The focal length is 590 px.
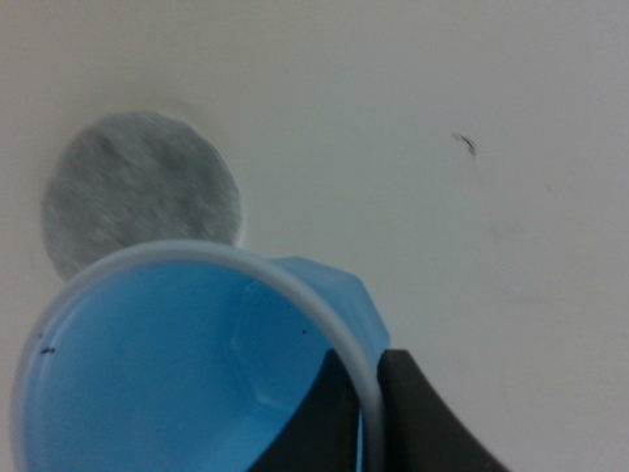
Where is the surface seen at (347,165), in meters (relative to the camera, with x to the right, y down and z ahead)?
(0.014, -0.029, 0.248)

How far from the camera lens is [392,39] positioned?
0.796 feet

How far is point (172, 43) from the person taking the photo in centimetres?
25.4

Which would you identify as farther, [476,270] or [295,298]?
[476,270]

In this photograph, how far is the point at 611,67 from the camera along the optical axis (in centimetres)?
25.4

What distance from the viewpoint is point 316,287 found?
0.246m

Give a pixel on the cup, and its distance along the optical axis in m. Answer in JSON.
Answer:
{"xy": [165, 367], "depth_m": 0.157}

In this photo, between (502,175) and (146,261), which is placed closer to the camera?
(146,261)

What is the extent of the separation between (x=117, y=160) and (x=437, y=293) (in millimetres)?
150

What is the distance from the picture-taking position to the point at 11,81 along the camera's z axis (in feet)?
0.868

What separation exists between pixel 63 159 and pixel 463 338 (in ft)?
0.626

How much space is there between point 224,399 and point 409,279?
0.121 metres

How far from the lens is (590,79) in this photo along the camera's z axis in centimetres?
25.6

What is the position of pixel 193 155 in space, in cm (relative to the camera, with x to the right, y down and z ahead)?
(-5.1, -3.4, 25.2)

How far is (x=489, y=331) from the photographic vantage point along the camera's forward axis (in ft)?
0.849

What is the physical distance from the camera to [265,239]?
24.9cm

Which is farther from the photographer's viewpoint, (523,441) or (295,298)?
(523,441)

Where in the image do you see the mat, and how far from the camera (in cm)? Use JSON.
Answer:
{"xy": [139, 190], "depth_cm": 25.2}

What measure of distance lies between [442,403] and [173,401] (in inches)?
3.40
